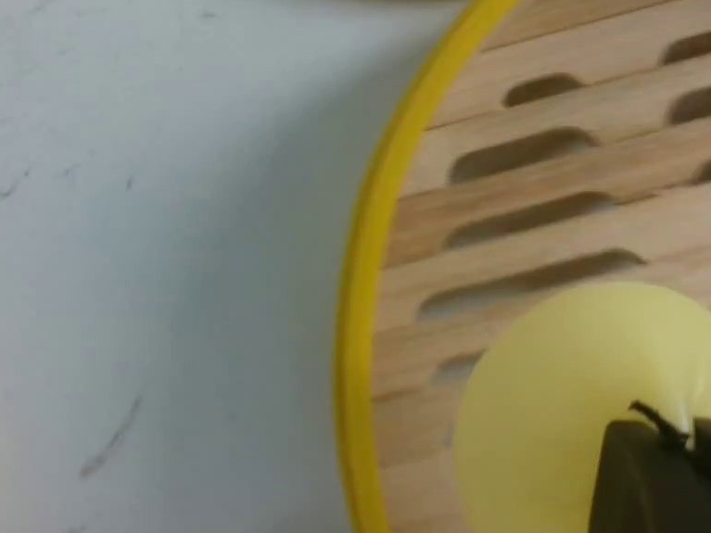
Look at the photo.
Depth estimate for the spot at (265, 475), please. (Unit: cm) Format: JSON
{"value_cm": 23.0}
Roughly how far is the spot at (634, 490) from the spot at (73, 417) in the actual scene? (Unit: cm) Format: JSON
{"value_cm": 17.3}
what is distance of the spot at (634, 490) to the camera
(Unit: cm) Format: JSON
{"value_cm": 10.0}
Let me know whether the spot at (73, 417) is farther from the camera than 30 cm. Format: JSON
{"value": false}
